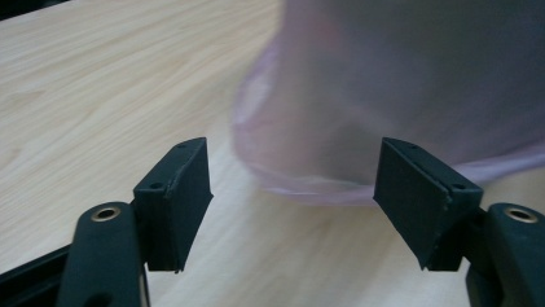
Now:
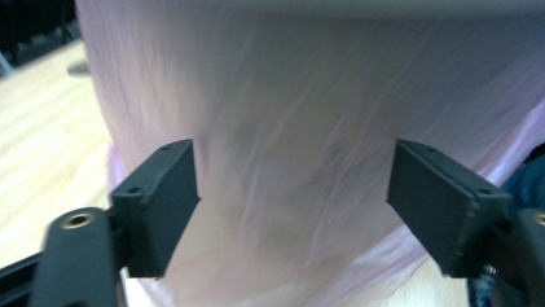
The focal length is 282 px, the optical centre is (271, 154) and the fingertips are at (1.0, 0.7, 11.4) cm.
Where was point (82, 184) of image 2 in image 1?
[190, 71]
